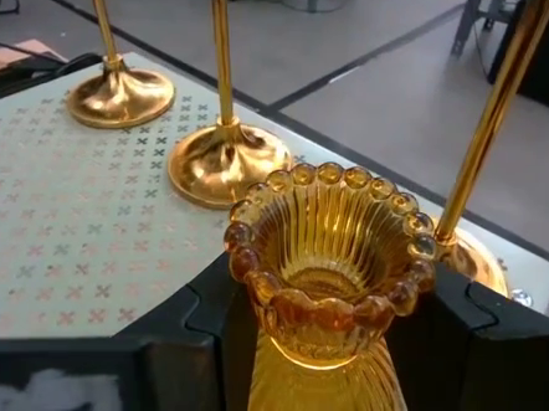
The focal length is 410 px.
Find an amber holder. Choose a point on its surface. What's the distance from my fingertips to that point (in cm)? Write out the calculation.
Where the fingertips would meet: pixel (325, 254), depth ≈ 10.9 cm
Amber holder: pixel (327, 267), depth ≈ 10.7 cm
Ahead = object depth - fingertip depth = 10.7 - 10.9 = -0.2 cm
Right of the fingertips ≈ 0.0 cm
Down from the fingertips ≈ 0.3 cm
Total distance = √(ahead² + right² + down²) = √((-0.2)² + 0.0² + 0.3²) = 0.4 cm
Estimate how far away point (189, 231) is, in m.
0.190
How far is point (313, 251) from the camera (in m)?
0.106
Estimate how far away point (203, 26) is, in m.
2.896
